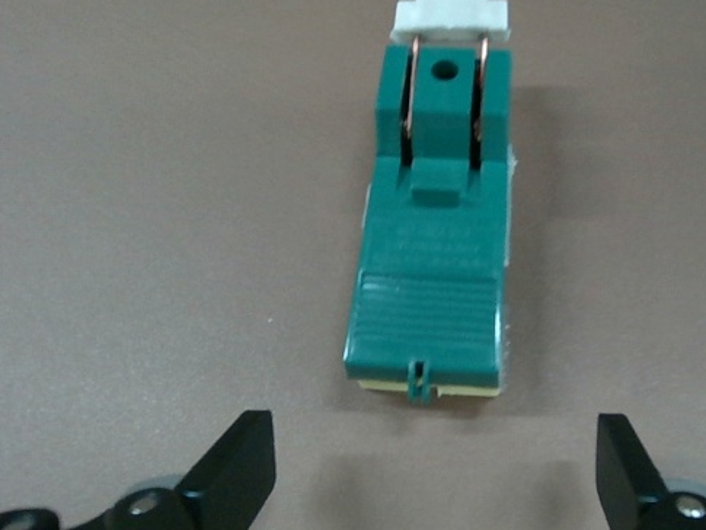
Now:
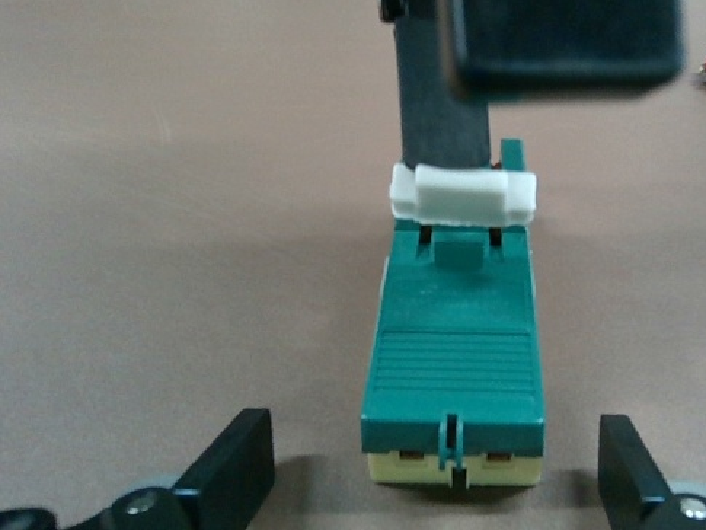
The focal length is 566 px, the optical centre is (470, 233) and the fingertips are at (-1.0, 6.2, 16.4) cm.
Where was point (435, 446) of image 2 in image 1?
[406, 383]
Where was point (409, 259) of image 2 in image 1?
[389, 194]
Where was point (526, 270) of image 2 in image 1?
[501, 205]
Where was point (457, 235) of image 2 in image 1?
[436, 163]
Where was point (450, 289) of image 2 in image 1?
[426, 229]
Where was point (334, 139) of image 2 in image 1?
out of view
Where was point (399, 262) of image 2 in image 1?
[379, 197]
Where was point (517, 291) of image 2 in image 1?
[488, 233]
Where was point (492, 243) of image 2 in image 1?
[471, 171]
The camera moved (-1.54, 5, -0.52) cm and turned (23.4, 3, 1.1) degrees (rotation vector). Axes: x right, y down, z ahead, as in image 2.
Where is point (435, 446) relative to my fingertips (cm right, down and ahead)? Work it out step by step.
Same point in image 1: (406, 383)
Lens distortion: small
Without the rotation = (406, 383) rotated by (-23.4, -3, -1.1) degrees = (363, 684)
Shift in y = 684 - 446 = 238 px
Pixels from centre = 684 - 233 = 451 px
Depth = (focal length * move down - pixels from centre * move ahead) / shift = (566 * 5 - 451 * (-0.52)) / 238 = (2830 - (-234.52)) / 238 = 3064.52 / 238 = 12.9 cm
Right of the camera = (x - centre x) * depth / focal length = (435 - 470) * 12.9 / 566 = -0.8 cm
Down from the camera = (y - centre y) * depth / focal length = (446 - 233) * 12.9 / 566 = 4.9 cm
From the fingertips = (right, down, depth) - fingertips = (-0.8, 4.9, 12.9) - (-1.0, 6.2, 16.4) = (0.2, -1.3, -3.5) cm
Is that point where the fingertips would close? maybe
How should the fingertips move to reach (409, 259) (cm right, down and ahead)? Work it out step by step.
Same point in image 1: (389, 194)
Lens distortion: small
Without the rotation = (389, 194) rotated by (-23.4, -3, -1.1) degrees = (354, 436)
Shift in y = 436 - 259 = 177 px
Pixels from centre = 436 - 233 = 203 px
Depth = (focal length * move down - pixels from centre * move ahead) / shift = (566 * 5 - 203 * (-0.52)) / 177 = (2830 - (-105.56)) / 177 = 2935.56 / 177 = 16.6 cm
Right of the camera = (x - centre x) * depth / focal length = (409 - 470) * 16.6 / 566 = -1.8 cm
Down from the camera = (y - centre y) * depth / focal length = (259 - 233) * 16.6 / 566 = 0.8 cm
From the fingertips = (right, down, depth) - fingertips = (-1.8, 0.8, 16.6) - (-1.0, 6.2, 16.4) = (-0.8, -5.4, 0.2) cm
Is that point where the fingertips would close? no
